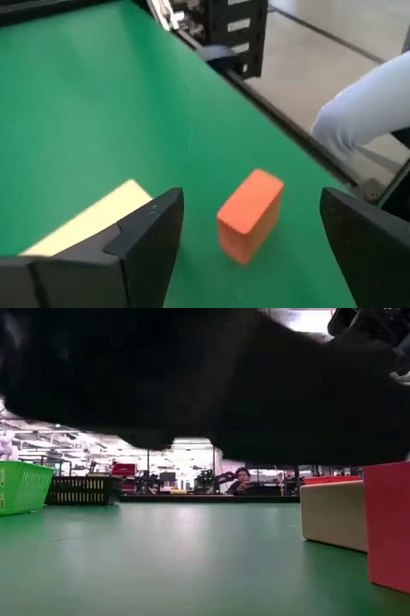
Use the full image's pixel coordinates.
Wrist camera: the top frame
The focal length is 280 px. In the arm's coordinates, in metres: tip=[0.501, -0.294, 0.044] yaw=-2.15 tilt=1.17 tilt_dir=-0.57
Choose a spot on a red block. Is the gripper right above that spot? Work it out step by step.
Red block: pixel (249, 213)
Where the gripper would land: (251, 209)
Error right in the image ≈ -0.001 m
Error up in the image ≈ -0.003 m
Image right, in the arm's axes = (cos(yaw), sin(yaw)) = (cos(-2.15), sin(-2.15)) = (-0.547, -0.837)
Image up, in the arm's axes = (-sin(yaw), cos(yaw)) = (0.837, -0.547)
Move = error right * image right + error up * image up = -0.001 * (-0.547, -0.837) + (-0.003) * (0.837, -0.547) = (-0.002, 0.002) m
New position = tip + move = (0.501, -0.294) + (-0.002, 0.002) = (0.499, -0.292) m
Length of the move = sqrt((-0.002)^2 + 0.002^2) = 0.003 m
Lined up (within 0.02 m)? 0.003 < 0.02, so yes
